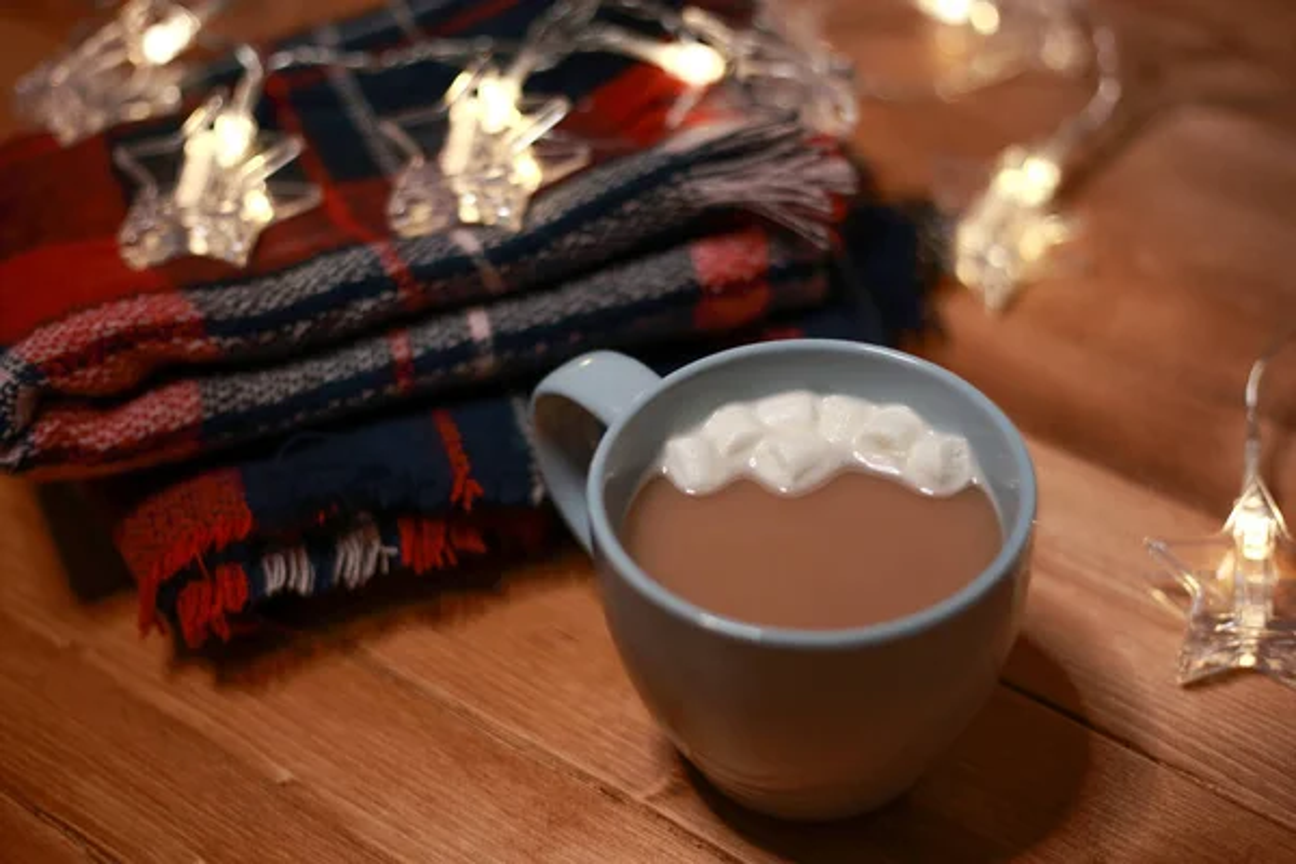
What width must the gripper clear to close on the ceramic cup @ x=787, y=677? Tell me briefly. About 10.1cm, judging by the image.
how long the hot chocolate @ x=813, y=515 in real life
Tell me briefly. Approximately 8.5cm.
